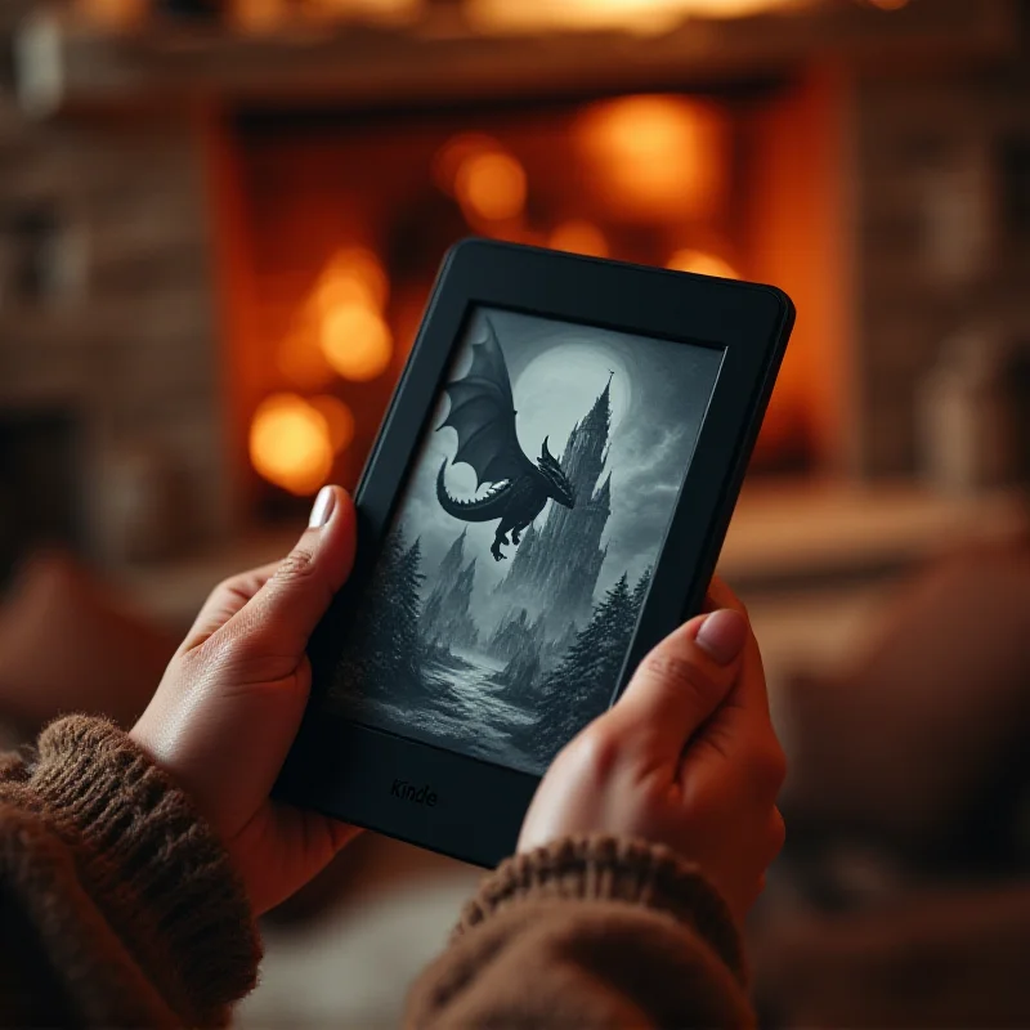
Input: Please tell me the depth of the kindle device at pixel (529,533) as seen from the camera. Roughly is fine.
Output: 549 mm
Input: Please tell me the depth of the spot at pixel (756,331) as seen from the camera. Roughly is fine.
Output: 539 mm
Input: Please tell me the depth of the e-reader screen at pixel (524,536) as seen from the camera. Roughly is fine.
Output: 549 mm
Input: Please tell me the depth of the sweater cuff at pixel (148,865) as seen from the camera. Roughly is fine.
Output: 519 mm
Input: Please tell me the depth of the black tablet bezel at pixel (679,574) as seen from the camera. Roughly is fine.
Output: 529 mm
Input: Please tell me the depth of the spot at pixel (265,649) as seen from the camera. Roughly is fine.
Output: 553 mm
